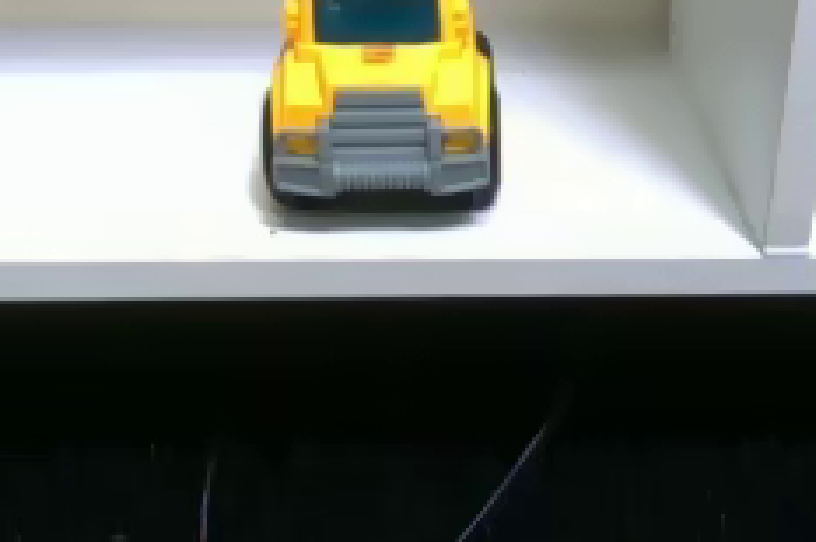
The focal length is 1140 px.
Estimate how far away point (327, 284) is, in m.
0.29
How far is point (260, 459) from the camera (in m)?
0.38
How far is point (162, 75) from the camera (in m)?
0.39
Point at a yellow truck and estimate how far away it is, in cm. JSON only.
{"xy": [379, 131], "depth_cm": 28.1}
